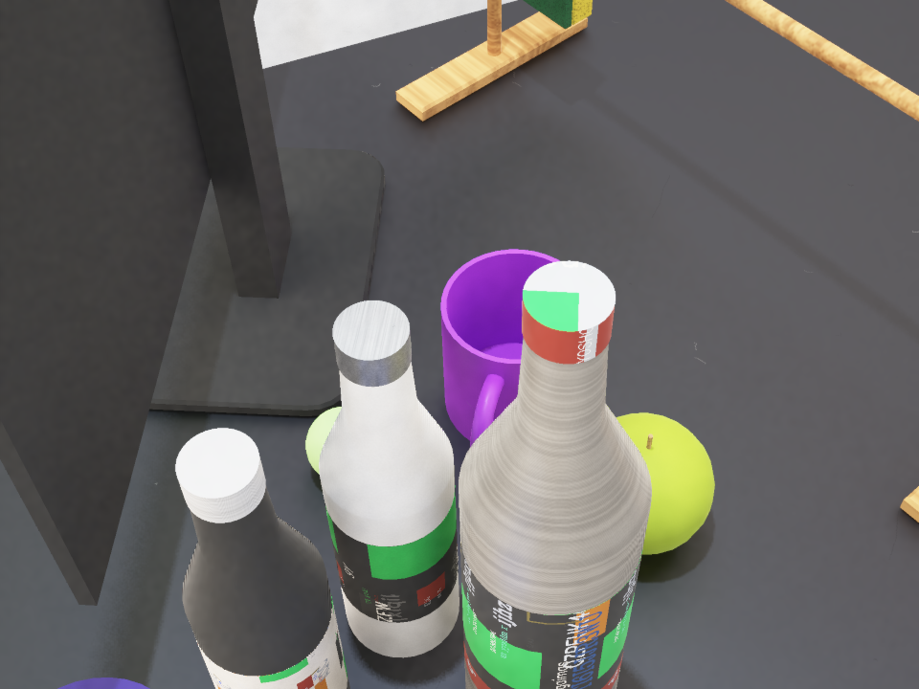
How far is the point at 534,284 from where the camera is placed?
1.376ft

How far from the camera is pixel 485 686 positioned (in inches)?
23.40

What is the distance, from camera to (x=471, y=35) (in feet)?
3.190

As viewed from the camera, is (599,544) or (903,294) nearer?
(599,544)

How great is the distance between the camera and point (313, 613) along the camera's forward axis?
1.722 ft

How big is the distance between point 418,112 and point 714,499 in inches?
14.11

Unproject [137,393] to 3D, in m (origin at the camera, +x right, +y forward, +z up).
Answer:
(-0.152, 0.608, -0.023)

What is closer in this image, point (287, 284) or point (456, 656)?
point (456, 656)

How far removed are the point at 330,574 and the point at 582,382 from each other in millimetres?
305

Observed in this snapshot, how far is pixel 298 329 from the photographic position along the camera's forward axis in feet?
2.575

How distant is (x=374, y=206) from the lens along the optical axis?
0.849 meters

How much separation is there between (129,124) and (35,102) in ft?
0.358

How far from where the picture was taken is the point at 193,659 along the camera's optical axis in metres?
0.663

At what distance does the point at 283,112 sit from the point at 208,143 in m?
0.229

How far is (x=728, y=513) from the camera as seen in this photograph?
0.711 metres

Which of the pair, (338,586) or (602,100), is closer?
(338,586)

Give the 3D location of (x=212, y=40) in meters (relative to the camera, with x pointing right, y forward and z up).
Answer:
(-0.124, 0.645, 0.152)

